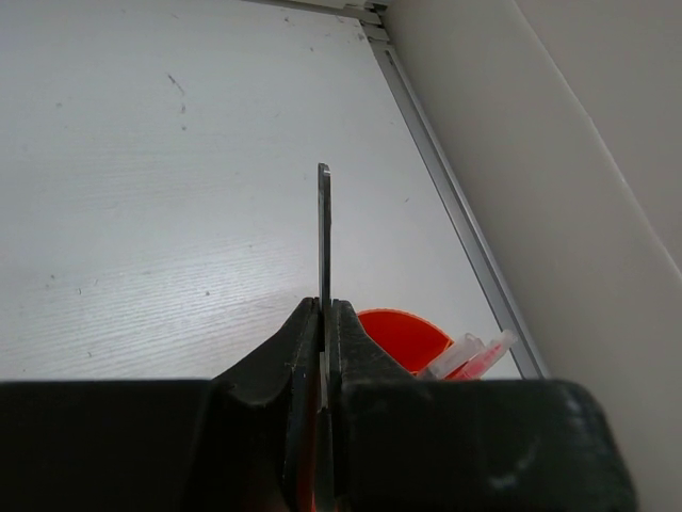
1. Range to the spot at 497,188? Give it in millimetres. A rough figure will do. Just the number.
508
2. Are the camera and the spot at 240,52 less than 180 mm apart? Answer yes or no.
No
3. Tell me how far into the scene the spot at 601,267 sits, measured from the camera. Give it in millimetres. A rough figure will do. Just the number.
425
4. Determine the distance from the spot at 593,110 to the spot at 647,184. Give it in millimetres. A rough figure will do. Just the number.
88
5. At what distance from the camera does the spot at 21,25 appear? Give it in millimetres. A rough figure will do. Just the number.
337
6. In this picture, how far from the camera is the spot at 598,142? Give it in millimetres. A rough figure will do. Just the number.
407
